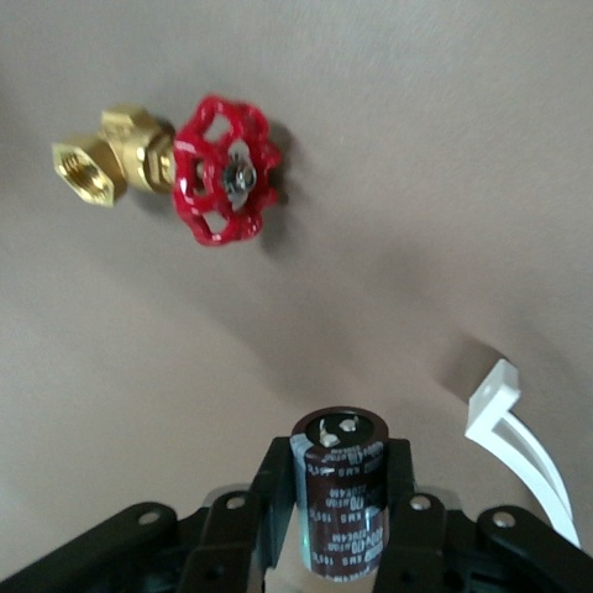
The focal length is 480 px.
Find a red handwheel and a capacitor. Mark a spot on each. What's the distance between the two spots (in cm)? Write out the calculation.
Red handwheel: at (221, 178), depth ≈ 15.4 cm
Capacitor: at (339, 444), depth ≈ 13.9 cm
Difference in the image plane ≈ 9.0 cm
Depth difference = 15.4 - 13.9 = 1.5 cm
Straight-line distance = √(difference in the image plane² + depth difference²) = √(9.0² + 1.5²) = 9.1 cm
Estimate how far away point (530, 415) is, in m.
0.197
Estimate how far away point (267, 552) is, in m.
0.123
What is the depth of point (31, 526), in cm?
28.9
